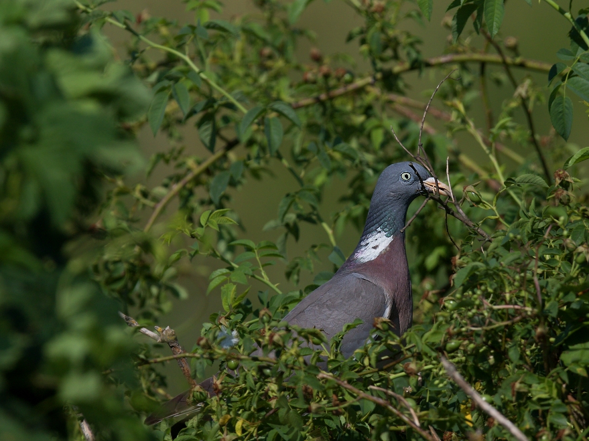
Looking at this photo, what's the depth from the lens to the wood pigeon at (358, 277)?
43.8 inches
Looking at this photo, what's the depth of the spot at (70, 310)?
20.3 inches
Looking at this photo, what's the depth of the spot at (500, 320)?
27.0 inches
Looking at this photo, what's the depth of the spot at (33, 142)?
20.3 inches
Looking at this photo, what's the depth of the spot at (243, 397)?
28.9 inches
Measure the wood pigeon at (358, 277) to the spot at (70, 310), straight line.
24.0 inches
